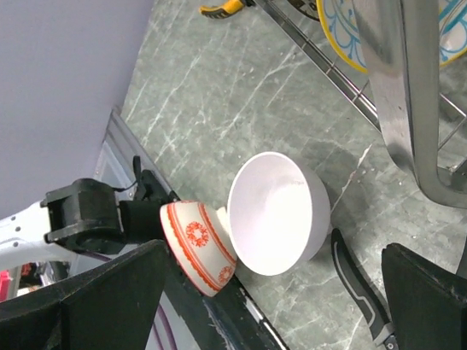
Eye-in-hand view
jaw tips to the white bowl at (278, 202) forward along the gripper's pointing direction - 166 millimeters
